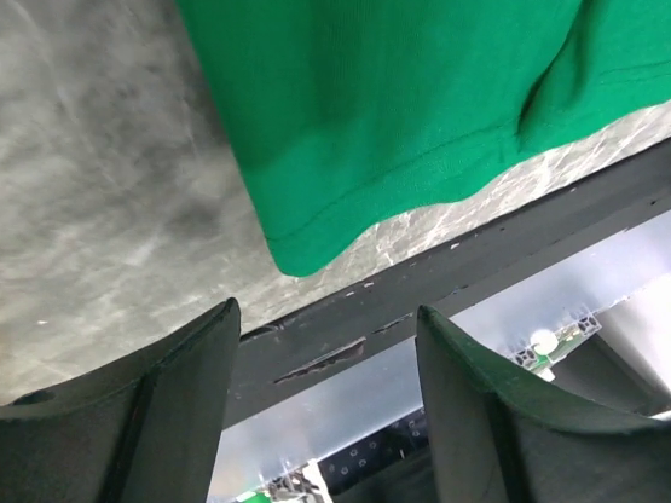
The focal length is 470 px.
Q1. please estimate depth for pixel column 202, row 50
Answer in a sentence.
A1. The depth of pixel column 202, row 50 is 3.8 inches.

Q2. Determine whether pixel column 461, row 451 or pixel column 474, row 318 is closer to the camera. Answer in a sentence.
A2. Of pixel column 461, row 451 and pixel column 474, row 318, the shallower in depth is pixel column 461, row 451.

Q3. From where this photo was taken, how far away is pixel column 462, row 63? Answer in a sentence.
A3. The distance from the camera to pixel column 462, row 63 is 5.0 inches.

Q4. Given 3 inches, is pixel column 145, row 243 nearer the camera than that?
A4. No.

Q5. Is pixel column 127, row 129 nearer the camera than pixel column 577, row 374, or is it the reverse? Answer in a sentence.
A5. Comparing how far pixel column 127, row 129 and pixel column 577, row 374 are from the camera, the nearer is pixel column 127, row 129.

